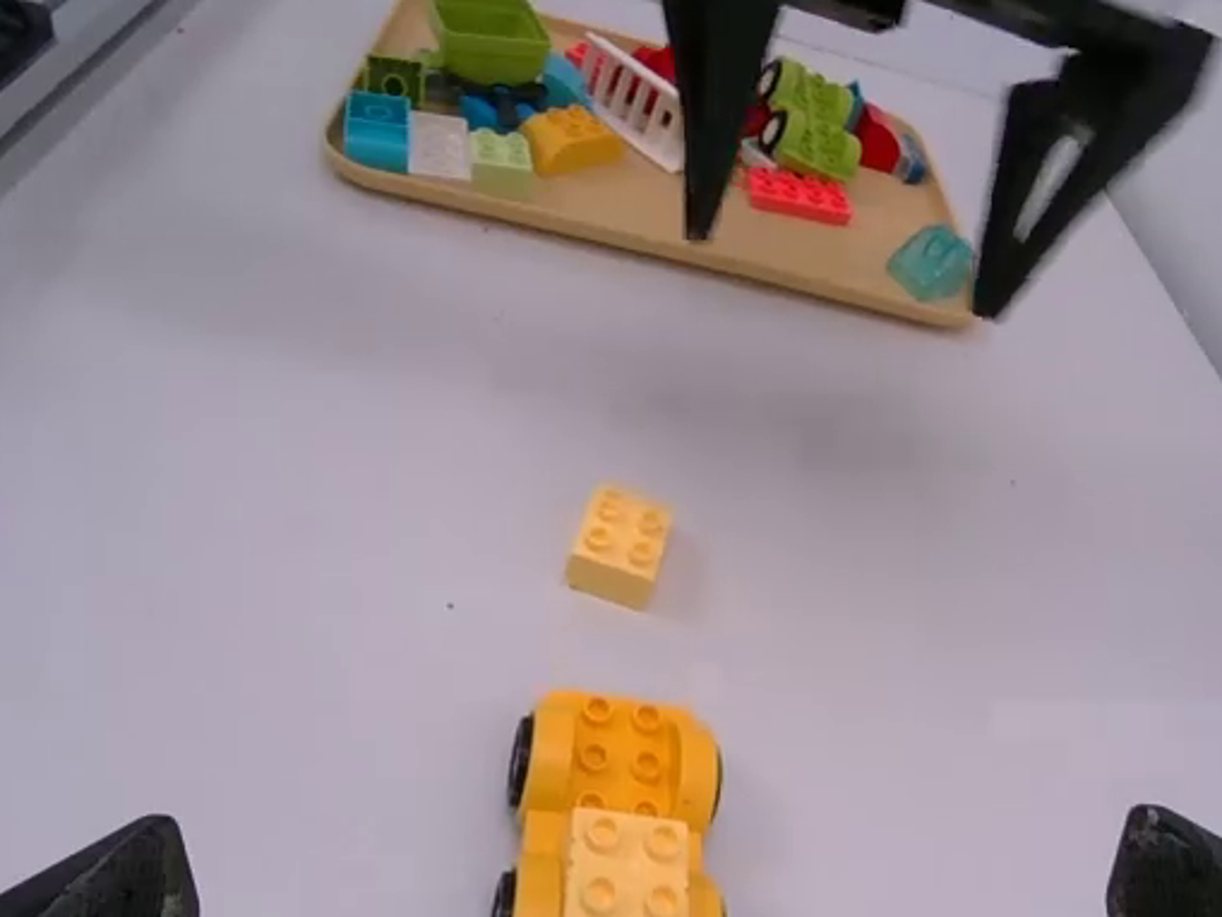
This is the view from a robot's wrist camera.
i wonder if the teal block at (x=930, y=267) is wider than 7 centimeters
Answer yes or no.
No

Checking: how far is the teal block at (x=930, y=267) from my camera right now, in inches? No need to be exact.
21 inches

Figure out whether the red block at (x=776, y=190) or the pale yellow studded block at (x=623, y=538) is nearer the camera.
The pale yellow studded block

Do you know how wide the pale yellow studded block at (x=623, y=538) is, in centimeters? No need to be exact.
3 centimeters

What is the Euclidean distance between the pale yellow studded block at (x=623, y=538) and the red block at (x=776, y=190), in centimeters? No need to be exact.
31 centimeters

